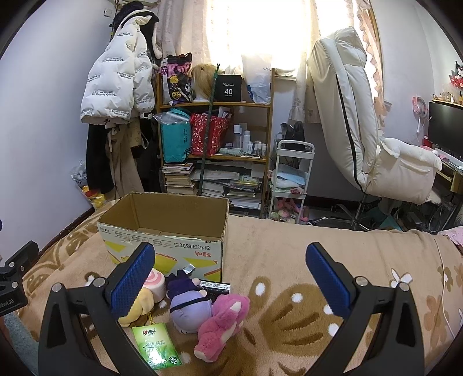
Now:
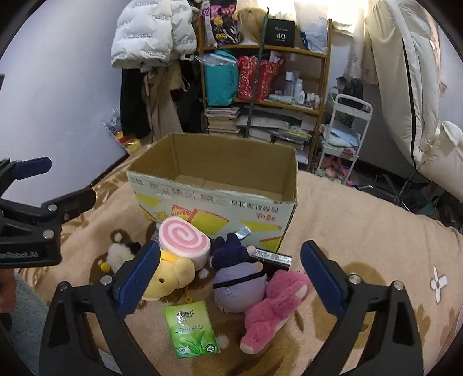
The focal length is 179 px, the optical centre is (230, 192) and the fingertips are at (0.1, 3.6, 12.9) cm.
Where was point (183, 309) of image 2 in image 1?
[147, 328]
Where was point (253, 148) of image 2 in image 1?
[196, 202]
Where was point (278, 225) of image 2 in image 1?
[214, 260]
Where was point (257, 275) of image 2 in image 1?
[202, 299]
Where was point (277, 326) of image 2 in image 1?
[223, 336]
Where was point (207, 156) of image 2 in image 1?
[160, 211]
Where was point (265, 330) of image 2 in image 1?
[212, 339]
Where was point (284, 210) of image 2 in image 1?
[214, 247]
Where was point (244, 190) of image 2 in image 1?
[186, 235]
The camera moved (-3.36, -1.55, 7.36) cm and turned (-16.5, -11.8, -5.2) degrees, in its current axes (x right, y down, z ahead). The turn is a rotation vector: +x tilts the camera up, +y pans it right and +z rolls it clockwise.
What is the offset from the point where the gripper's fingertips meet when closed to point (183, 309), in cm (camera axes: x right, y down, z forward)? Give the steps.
Match in image 1: (147, 328)
Lens distortion: too large to triangulate
Estimated depth ≈ 17.5 cm
Right of the camera ≈ -5.6 cm
Down from the camera ≈ 13.9 cm
Offset = (right, down, depth) − fingertips = (-5.6, 13.9, 17.5) − (0.1, 3.6, 12.9) = (-5.7, 10.3, 4.6) cm
Between the fingers? no
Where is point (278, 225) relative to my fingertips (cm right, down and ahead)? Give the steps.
Match in image 1: (214, 260)
Lens distortion: too large to triangulate
Estimated depth ≈ 21.6 cm
Right of the camera ≈ 6.0 cm
Down from the camera ≈ 4.2 cm
Offset = (right, down, depth) − fingertips = (6.0, 4.2, 21.6) − (0.1, 3.6, 12.9) = (5.9, 0.6, 8.7) cm
Between the fingers? no
